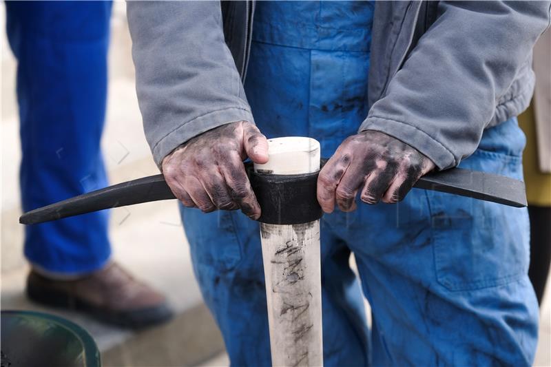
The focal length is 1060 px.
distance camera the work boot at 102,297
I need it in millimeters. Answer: ~1922 mm
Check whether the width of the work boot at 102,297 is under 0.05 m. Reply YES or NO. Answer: NO
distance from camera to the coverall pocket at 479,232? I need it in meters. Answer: ~1.27 m
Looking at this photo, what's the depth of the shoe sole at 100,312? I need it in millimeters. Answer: ~1918 mm
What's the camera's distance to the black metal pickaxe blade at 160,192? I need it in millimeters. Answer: ~1112 mm
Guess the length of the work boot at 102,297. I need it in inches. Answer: ~11 in
